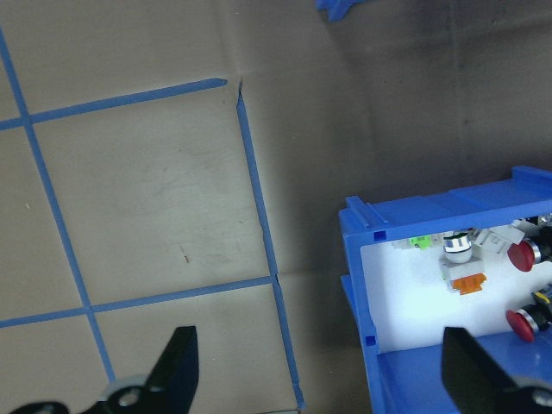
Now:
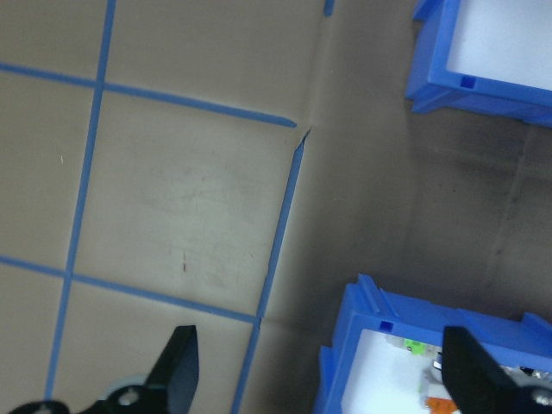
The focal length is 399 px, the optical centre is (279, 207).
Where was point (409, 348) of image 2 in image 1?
[416, 245]
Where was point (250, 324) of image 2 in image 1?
[269, 284]
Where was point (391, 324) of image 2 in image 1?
[384, 232]
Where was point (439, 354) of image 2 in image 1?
[445, 239]
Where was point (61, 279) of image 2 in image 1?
[84, 315]
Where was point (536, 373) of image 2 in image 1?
[541, 219]
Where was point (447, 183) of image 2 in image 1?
[392, 77]
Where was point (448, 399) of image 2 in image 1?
[468, 274]
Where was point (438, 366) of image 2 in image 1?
[448, 249]
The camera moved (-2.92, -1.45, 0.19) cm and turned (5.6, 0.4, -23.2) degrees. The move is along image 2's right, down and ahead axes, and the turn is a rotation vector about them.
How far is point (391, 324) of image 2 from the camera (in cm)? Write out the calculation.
In image 1: (384, 232)
Lens distortion: small
With the camera's turn undone = (384, 232) rotated by (-5.6, -0.4, 23.2) degrees = (356, 310)
Parallax in x = 356 - 391 = -35 px
Pixels from centre = 356 - 279 = 77 px
Depth = (focal length * move right - pixels from centre * move ahead) / parallax = (399 * (-2.92) - 77 * 0.19) / (-35) = (-1165.08 - 14.63) / (-35) = -1179.71 / (-35) = 33.7 cm
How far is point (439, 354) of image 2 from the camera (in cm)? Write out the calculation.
In image 1: (445, 239)
Lens distortion: small
With the camera's turn undone = (445, 239) rotated by (-5.6, -0.4, 23.2) degrees = (411, 341)
Parallax in x = 411 - 439 = -28 px
Pixels from centre = 411 - 279 = 132 px
Depth = (focal length * move right - pixels from centre * move ahead) / parallax = (399 * (-2.92) - 132 * 0.19) / (-28) = (-1165.08 - 25.08) / (-28) = -1190.16 / (-28) = 42.5 cm
